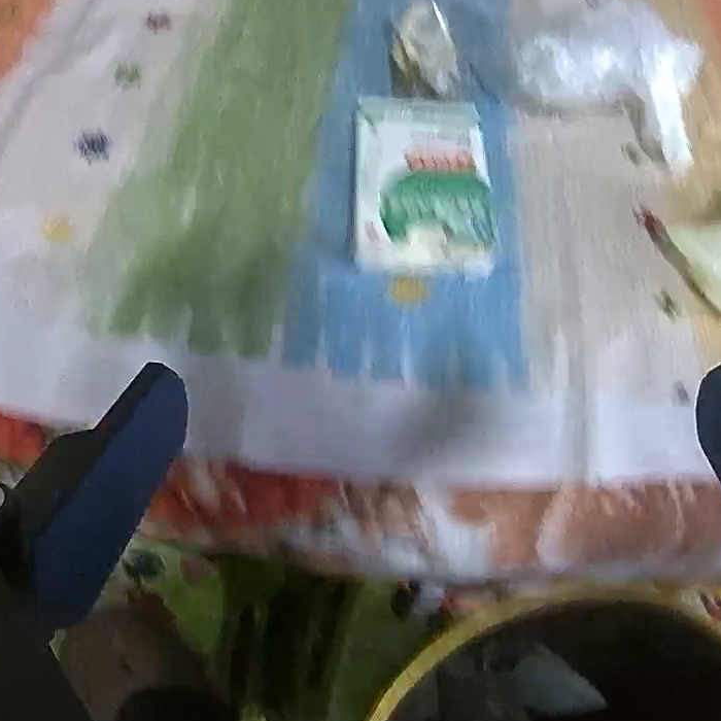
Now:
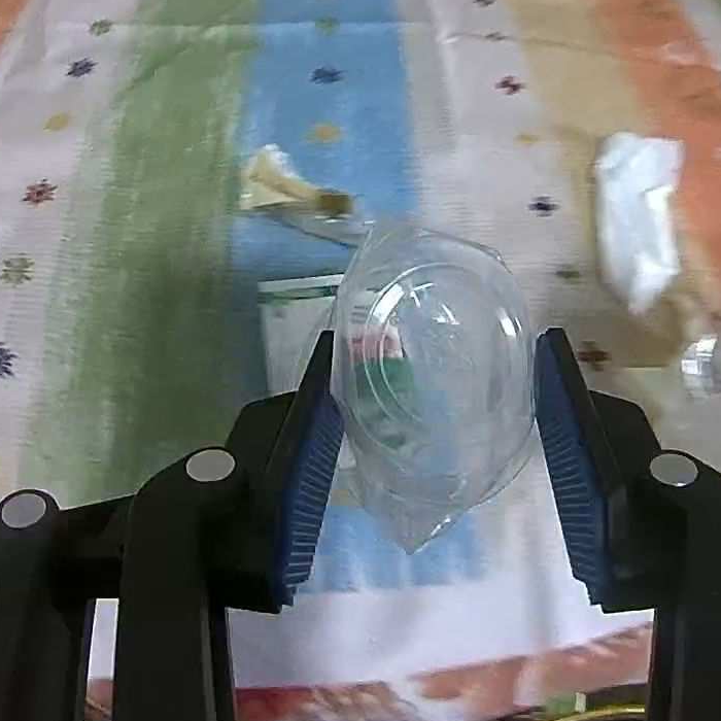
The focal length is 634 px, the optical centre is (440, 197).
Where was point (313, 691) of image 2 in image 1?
[339, 485]
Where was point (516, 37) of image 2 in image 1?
out of view
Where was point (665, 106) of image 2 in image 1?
out of view
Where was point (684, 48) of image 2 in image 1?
out of view
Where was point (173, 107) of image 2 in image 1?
out of view
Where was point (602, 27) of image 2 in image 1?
out of view
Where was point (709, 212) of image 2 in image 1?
out of view
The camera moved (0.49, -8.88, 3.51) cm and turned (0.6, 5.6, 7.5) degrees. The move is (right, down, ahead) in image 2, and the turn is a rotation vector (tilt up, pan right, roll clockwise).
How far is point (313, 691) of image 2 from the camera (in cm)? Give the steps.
Same point in image 1: (339, 485)
Lens distortion: too large to triangulate
Estimated depth ≈ 22.1 cm
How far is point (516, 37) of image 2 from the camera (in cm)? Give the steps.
Same point in image 1: out of view, so can't triangulate
Estimated depth ≈ 54.3 cm
